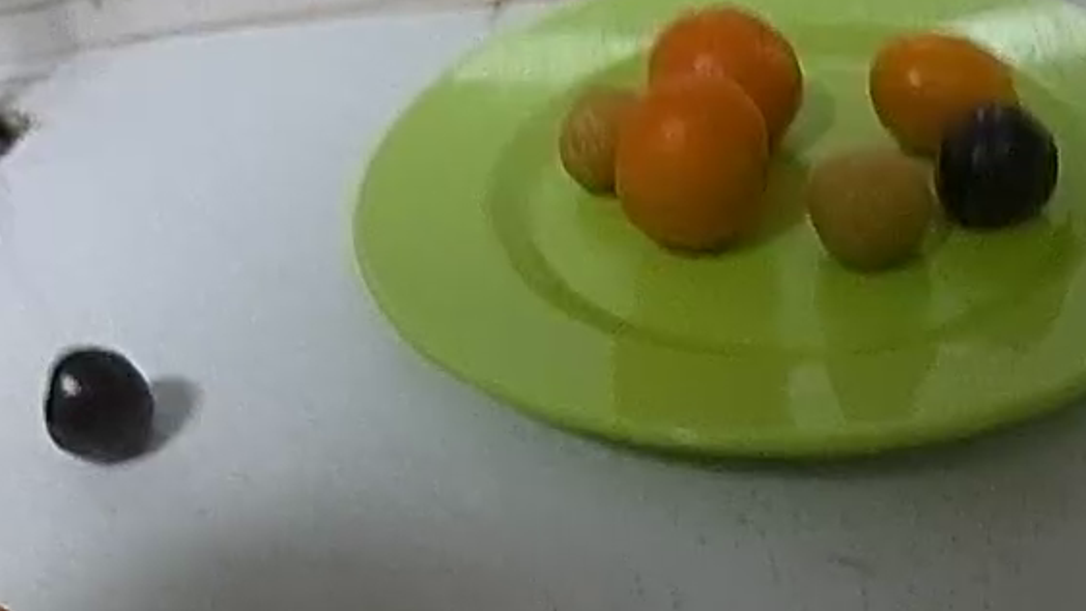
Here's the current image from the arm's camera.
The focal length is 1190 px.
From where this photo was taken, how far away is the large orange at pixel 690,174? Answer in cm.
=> That's 25.8 centimeters.
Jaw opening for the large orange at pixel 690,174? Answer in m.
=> About 0.034 meters.
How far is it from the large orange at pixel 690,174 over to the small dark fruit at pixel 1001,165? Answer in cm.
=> approx 7.2 centimeters
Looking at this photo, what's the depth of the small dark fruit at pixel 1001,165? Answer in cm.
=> Close to 25.7 centimeters.
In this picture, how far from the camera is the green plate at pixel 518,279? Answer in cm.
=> It's 27.2 centimeters away.
